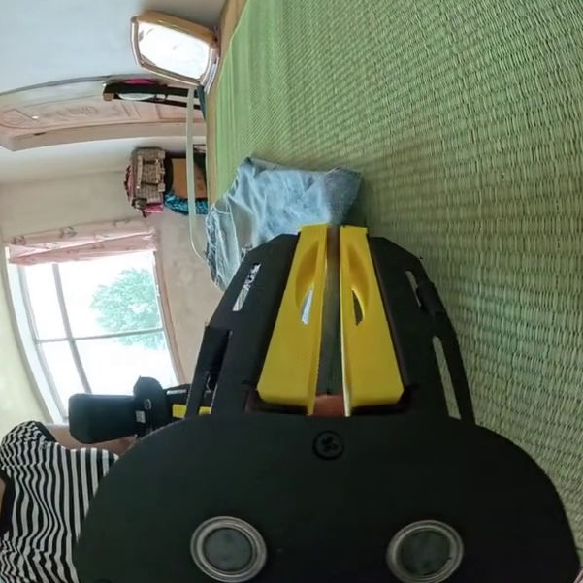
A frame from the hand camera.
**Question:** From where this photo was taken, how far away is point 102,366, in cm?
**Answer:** About 349.6 centimeters.

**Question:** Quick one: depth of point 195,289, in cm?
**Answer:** About 342.8 centimeters.

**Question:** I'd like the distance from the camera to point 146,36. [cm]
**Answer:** About 65.8 centimeters.

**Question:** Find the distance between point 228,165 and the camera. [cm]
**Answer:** About 69.8 centimeters.

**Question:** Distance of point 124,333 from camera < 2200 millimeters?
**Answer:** No.

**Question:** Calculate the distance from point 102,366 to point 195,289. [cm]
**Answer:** About 194.6 centimeters.

